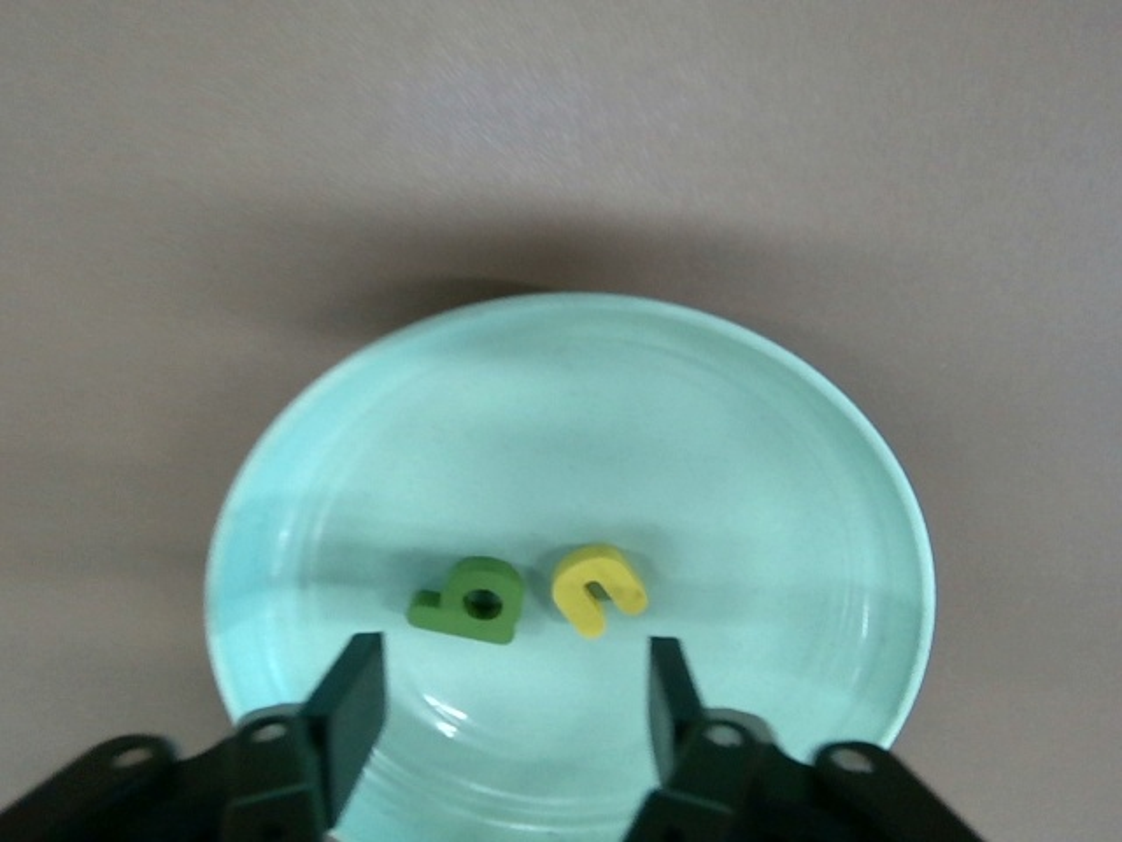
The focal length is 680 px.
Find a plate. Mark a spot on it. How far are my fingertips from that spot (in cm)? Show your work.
Where the fingertips would meet: pixel (520, 670), depth ≈ 16.4 cm
Plate: pixel (519, 430), depth ≈ 18.1 cm
Ahead = object depth − fingertip depth = 18.1 − 16.4 = 1.7 cm
Right of the fingertips ≈ -0.1 cm
Down from the fingertips ≈ -5.8 cm
Straight-line distance = √(ahead² + right² + down²) = √(1.7² + (-0.1)² + (-5.8)²) = 6.0 cm
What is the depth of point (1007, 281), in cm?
17.9
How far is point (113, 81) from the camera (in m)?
0.163
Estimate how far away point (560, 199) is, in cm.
17.2
